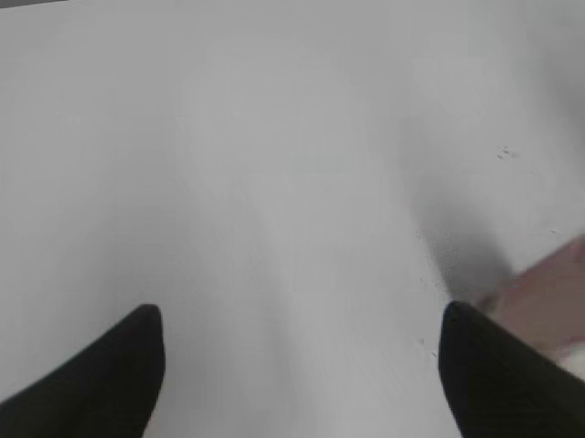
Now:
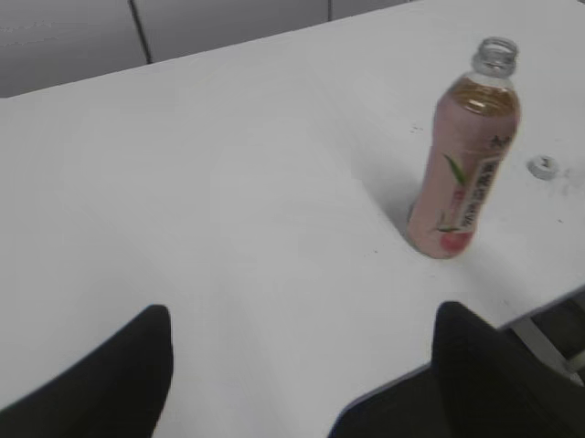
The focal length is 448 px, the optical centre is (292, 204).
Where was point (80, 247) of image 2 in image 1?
[37, 282]
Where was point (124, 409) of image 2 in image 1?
on the gripper
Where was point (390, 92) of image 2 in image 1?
[490, 85]
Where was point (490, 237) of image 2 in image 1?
out of view
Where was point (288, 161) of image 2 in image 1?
[334, 183]
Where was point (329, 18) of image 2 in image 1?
out of view
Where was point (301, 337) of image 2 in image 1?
out of view
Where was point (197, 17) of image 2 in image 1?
out of view
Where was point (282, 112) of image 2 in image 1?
[336, 96]
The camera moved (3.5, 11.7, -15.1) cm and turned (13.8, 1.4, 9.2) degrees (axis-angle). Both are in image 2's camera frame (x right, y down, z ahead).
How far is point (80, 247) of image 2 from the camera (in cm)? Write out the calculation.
Match in image 1: (37, 282)
Lens distortion: small
With the camera's turn undone = (37, 282) rotated by (-13.8, -1.4, -9.2) degrees = (25, 449)
Shift in y = 449 − 247 = 202 px
Pixels from centre = 449 − 204 = 245 px
Depth = (focal length × move down − pixels from centre × move ahead) ÷ shift = (448 × 11.7 − 245 × (-15.1)) ÷ 202 = (5241.6 − (-3699.5)) ÷ 202 = 8941.1 ÷ 202 = 44.3 cm
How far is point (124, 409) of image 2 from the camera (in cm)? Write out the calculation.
Match in image 1: it moves with the camera, so can't triangulate
Depth by eye ≈ 8.7 cm
